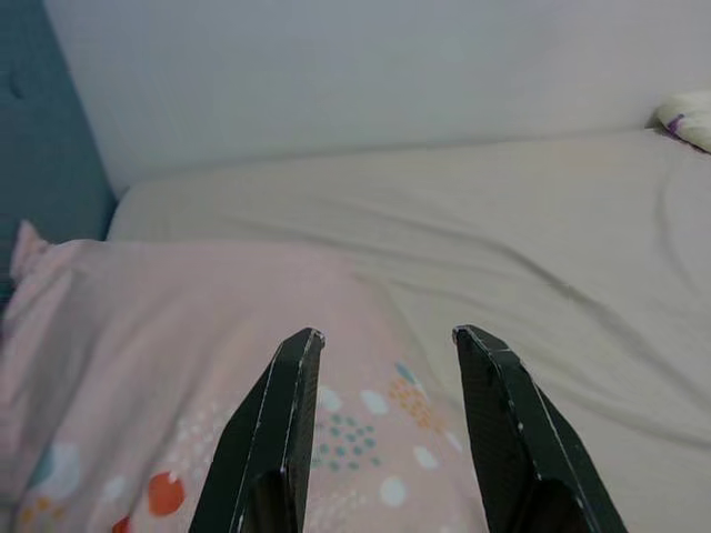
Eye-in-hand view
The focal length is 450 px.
**Question:** Which sits closer to the camera, the point at column 212, row 313 or the point at column 673, row 217, in this frame? Return JSON.
**Answer:** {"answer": "point at column 212, row 313"}

**Question:** For the point at column 670, row 445 and the point at column 88, row 350, which is farther from the camera? Return JSON.
**Answer:** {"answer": "point at column 670, row 445"}

**Question:** Estimate depth: the point at column 309, row 153. In centimetres, please. Return JSON.
**Answer:** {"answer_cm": 93.7}

**Question:** What is the direct line distance between the point at column 446, row 84 and the point at column 88, row 350? In centimetres, please. Return JSON.
**Answer:** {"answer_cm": 82.2}

**Question:** What is the depth value of the point at column 347, row 22? In centimetres, please. Return JSON.
**Answer:** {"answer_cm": 81.6}

**Question:** Give the depth of the point at column 446, row 84 relative to the camera. In centimetres, please. Return JSON.
**Answer:** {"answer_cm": 92.6}

